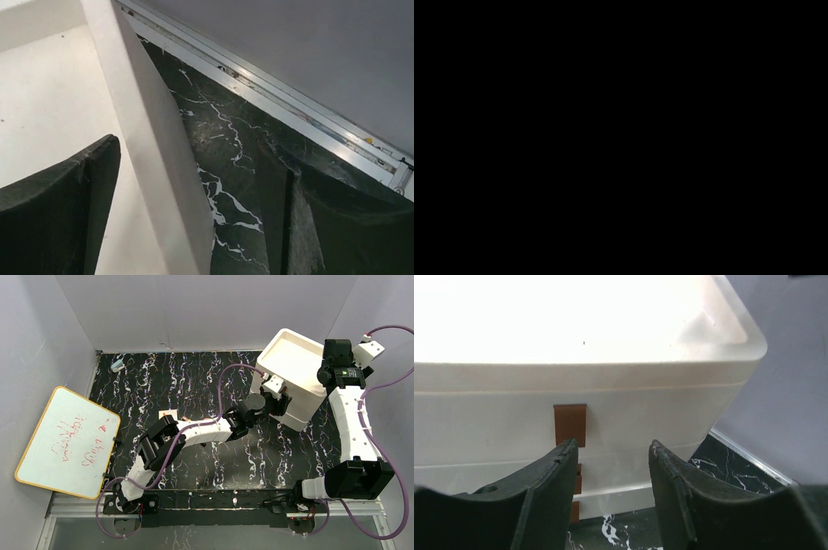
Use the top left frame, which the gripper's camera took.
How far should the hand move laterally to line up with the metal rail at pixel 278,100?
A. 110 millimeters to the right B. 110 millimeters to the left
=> A.
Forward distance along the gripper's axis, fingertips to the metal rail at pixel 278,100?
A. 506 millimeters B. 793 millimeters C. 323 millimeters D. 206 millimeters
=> D.
